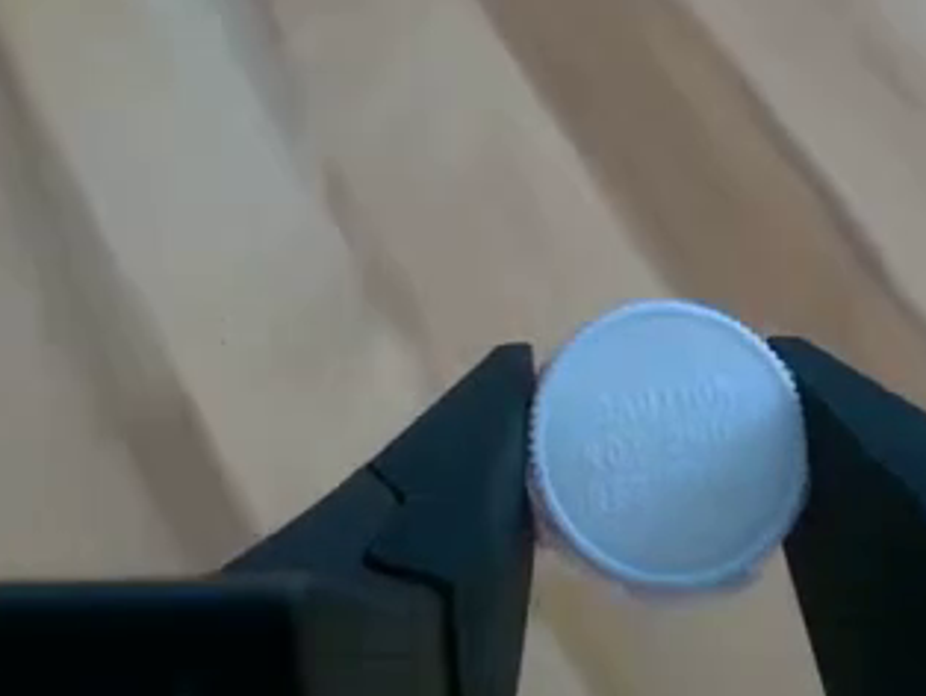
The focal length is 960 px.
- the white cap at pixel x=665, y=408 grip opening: 1.0 in
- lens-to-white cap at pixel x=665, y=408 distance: 3.5 in
